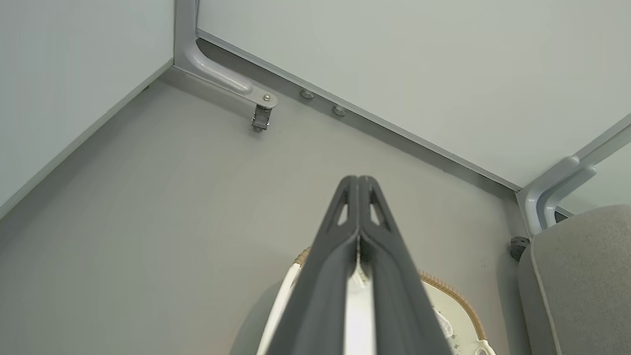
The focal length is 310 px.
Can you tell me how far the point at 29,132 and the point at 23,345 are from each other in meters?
0.251

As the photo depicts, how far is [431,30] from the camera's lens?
0.582 m

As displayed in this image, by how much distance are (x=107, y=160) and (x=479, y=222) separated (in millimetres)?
826

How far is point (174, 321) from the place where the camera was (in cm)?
44.8

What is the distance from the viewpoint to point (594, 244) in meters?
0.493

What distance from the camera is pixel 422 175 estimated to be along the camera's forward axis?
809mm

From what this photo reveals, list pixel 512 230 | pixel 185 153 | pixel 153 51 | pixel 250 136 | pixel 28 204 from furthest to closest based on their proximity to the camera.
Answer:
pixel 512 230
pixel 250 136
pixel 185 153
pixel 153 51
pixel 28 204

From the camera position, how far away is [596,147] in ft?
2.209

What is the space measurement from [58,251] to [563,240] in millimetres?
844

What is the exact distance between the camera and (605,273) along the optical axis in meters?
0.456

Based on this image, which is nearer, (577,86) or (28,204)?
(28,204)

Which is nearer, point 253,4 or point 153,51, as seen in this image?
point 153,51

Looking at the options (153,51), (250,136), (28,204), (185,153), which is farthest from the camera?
(250,136)

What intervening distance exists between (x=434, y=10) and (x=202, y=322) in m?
0.657

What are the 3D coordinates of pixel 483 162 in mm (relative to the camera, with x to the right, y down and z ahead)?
(451, -40, 781)

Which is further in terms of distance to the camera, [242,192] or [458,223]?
[458,223]

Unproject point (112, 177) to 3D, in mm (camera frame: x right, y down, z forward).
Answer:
(-331, -1, 538)

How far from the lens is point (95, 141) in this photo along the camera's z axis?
56.4 cm

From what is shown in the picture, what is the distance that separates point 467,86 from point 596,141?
36.1 centimetres

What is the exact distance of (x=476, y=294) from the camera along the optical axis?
0.639 meters

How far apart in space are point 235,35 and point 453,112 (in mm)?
528

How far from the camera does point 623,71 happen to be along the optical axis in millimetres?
537

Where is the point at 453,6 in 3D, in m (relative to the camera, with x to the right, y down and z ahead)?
(0.258, -0.321, 0.538)
